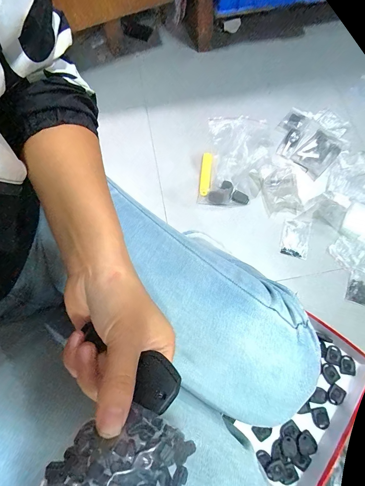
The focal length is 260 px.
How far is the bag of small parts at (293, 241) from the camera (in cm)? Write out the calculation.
Endpoints: (300, 220), (292, 257)
Physical span ≈ 9.7 cm
Span in pixels = √((300 - 292)² + (257 - 220)²) = 38 px
Depth = focal length × physical span / span in pixels = 260 × 9.7 / 38 = 66.4 cm
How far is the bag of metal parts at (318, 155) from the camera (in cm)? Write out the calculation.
Endpoints: (333, 138), (303, 169)
Physical span ≈ 12.0 cm
Span in pixels = √((333 - 303)² + (169 - 138)²) = 43 px
Depth = focal length × physical span / span in pixels = 260 × 12.0 / 43 = 72.6 cm
